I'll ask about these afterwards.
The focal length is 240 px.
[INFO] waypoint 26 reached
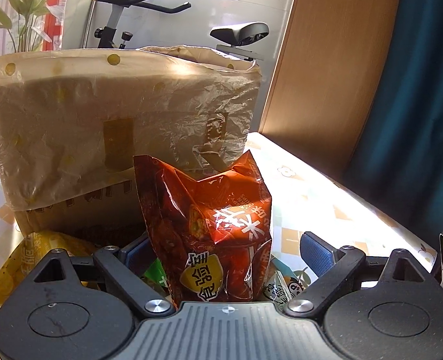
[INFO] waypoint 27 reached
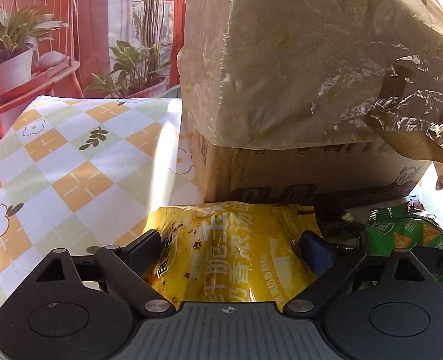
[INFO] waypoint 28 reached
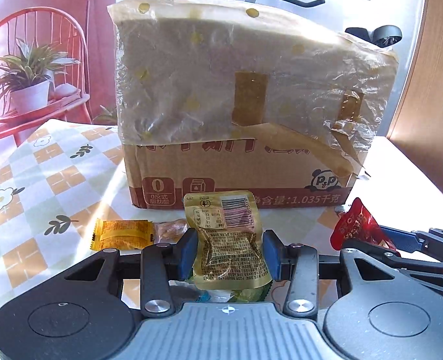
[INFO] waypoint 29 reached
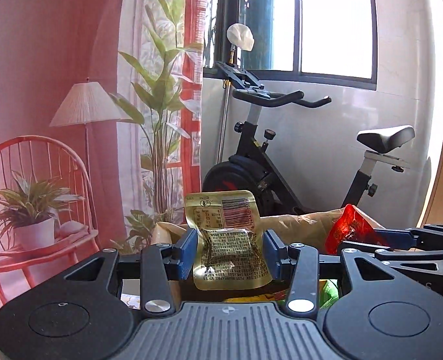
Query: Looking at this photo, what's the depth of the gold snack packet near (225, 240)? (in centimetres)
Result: 13.8 cm
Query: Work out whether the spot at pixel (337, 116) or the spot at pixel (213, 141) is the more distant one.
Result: The spot at pixel (213, 141)
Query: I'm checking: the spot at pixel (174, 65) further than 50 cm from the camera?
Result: Yep
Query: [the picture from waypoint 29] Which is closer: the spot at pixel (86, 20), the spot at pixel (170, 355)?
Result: The spot at pixel (170, 355)
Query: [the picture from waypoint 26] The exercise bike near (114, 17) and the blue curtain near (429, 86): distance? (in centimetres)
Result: 123.3 cm
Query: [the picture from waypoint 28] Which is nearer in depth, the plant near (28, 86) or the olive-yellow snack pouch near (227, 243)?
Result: The olive-yellow snack pouch
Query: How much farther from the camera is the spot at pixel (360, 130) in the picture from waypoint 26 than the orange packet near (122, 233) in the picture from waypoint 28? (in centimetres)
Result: 35.3 cm
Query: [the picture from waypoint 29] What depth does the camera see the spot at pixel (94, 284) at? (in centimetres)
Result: 6.7 cm
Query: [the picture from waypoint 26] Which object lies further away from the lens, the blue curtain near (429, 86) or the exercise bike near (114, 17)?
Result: The exercise bike
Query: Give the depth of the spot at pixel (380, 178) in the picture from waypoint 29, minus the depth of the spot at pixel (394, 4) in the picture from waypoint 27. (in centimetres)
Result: 89.5 cm
